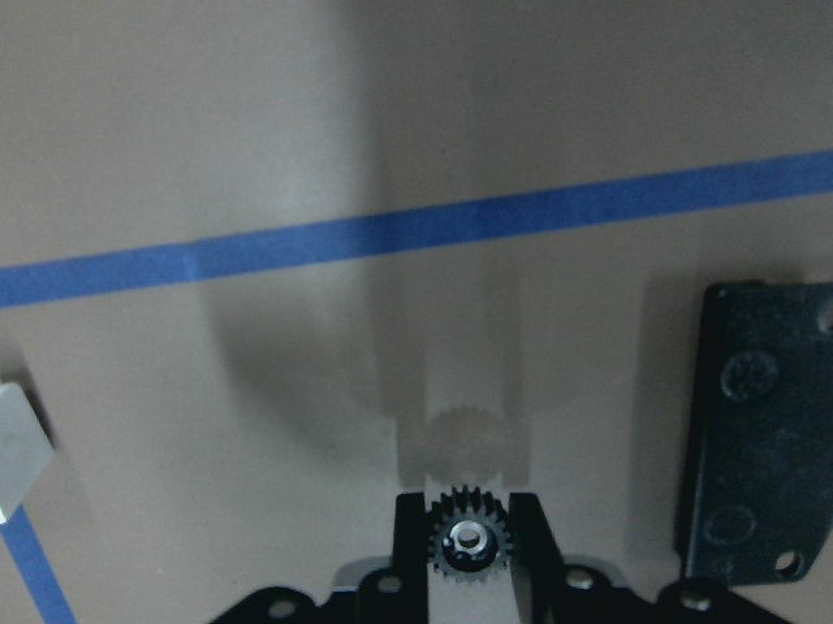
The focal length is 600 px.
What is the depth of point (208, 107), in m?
0.132
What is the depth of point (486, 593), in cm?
12.3
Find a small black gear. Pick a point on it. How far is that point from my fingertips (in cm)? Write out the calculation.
Where the fingertips would meet: at (466, 530), depth ≈ 16.0 cm
Small black gear: at (470, 542), depth ≈ 13.7 cm
Forward = object depth - fingertip depth = 13.7 - 16.0 = -2.3 cm
Right of the fingertips ≈ -0.1 cm
Down from the fingertips ≈ -0.5 cm
Total distance = sqrt(forward^2 + right^2 + down^2) = sqrt((-2.3)^2 + (-0.1)^2 + (-0.5)^2) = 2.4 cm
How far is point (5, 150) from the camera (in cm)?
13.5
